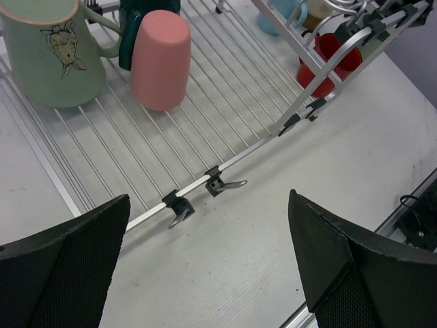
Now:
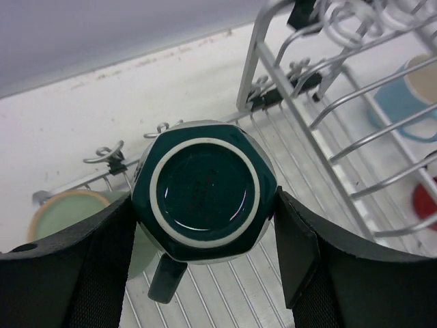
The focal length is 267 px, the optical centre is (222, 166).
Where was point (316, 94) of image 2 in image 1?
[218, 8]
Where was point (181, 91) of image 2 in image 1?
out of view
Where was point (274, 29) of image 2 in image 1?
out of view
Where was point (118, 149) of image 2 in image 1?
out of view
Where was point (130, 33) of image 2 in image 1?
out of view
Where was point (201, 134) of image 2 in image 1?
out of view
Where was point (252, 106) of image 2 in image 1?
out of view
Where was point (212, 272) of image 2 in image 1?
[144, 126]
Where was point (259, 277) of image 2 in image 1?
[186, 128]
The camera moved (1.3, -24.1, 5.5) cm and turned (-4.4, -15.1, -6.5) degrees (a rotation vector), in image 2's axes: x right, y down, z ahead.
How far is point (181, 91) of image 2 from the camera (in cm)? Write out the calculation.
Same point in image 1: out of view, so can't triangulate
Depth ≈ 43.5 cm
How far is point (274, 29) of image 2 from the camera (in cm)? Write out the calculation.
Same point in image 1: out of view, so can't triangulate
Depth ≈ 48.9 cm
